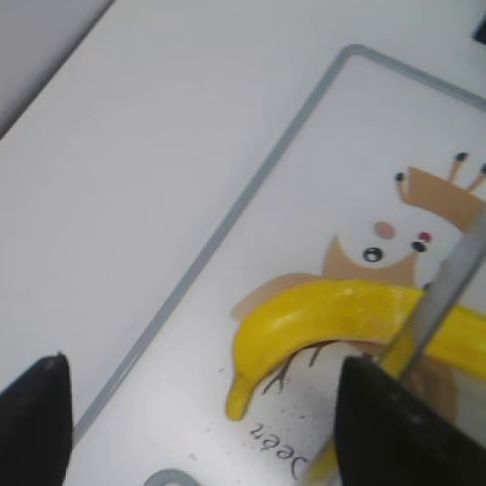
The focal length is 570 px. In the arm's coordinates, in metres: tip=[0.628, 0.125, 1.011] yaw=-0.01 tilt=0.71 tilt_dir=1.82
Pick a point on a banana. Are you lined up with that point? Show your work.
Banana: pixel (310, 313)
Spot straight below the gripper: (277, 427)
Error right in the image ≈ 0.022 m
Error up in the image ≈ 0.059 m
Image right, in the arm's axes = (cos(yaw), sin(yaw)) = (cos(-0.01), sin(-0.01)) = (1.000, -0.010)
Image up, in the arm's axes = (-sin(yaw), cos(yaw)) = (0.010, 1.000)
Move = error right × image right + error up × image up = 0.022 × (1.000, -0.010) + 0.059 × (0.010, 1.000) = (0.023, 0.059) m
New position = tip + move = (0.628, 0.125) + (0.023, 0.059) = (0.651, 0.184) m
Length of the move = √(0.023² + 0.059²) = 0.063 m
Lined up (within 0.02 m)? 0.063 ≥ 0.02, so no
